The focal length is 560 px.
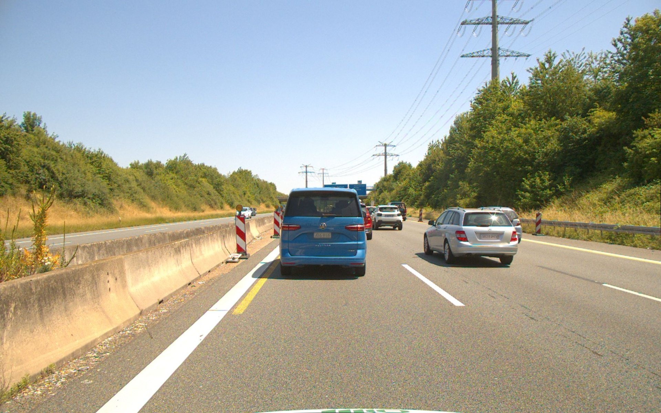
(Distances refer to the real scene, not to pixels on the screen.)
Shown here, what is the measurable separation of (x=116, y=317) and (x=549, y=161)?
42511 millimetres

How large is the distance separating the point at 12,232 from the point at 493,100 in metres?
64.3

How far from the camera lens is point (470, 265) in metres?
14.3

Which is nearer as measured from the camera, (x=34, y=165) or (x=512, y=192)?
(x=512, y=192)

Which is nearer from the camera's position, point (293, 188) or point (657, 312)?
point (657, 312)

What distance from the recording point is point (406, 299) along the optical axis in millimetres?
9132

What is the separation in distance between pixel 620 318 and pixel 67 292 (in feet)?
22.8

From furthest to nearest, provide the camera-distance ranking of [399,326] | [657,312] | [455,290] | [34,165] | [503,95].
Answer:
[503,95] > [34,165] > [455,290] > [657,312] > [399,326]

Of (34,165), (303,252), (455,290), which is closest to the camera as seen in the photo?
(455,290)

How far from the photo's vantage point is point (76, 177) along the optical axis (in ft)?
192

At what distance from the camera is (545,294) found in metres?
9.72

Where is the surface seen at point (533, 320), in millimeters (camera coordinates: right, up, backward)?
(2633, -1498, -7423)

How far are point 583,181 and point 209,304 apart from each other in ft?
126

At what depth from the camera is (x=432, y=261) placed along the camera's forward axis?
1537 cm

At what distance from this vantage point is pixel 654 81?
35.6m

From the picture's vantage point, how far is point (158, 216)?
70.9 metres

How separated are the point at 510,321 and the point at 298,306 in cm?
307

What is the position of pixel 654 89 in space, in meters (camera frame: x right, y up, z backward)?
(21.03, 7.16, -36.72)

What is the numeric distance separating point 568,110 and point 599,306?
4453 centimetres

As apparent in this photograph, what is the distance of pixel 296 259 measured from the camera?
1146 cm

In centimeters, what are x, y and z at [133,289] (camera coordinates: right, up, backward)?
(-279, -113, -768)

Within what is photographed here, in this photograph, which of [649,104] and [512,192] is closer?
[649,104]

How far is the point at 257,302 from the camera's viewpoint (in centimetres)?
881
